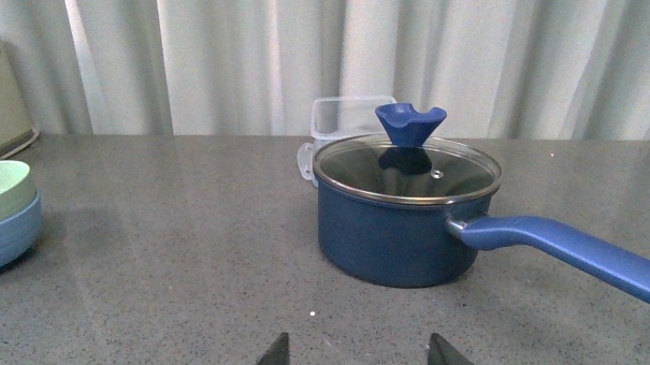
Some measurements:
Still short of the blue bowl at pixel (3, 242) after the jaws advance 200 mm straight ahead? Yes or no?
yes
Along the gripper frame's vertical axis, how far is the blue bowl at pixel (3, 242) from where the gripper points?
116 mm down.
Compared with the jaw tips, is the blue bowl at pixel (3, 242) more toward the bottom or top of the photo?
Top.
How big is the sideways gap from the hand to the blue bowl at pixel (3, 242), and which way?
288 mm to the left.
